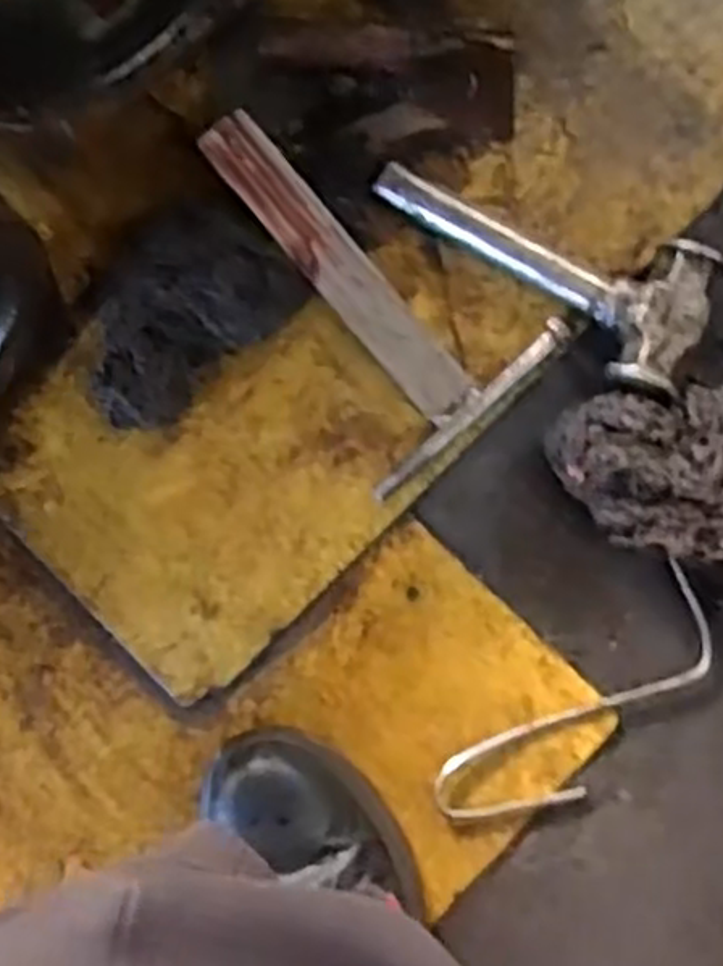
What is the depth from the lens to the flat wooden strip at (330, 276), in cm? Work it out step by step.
Opposite edges: (215, 122), (457, 409)
Physical size parallel to the image plane ≈ 22.8 cm
Size in pixels = √((457 − 215)² + (409 − 122)²) = 375 px
Focal length ≈ 1080 px
Depth = focal length × physical size / size in pixels = 1080 × 22.8 / 375 = 65.7 cm
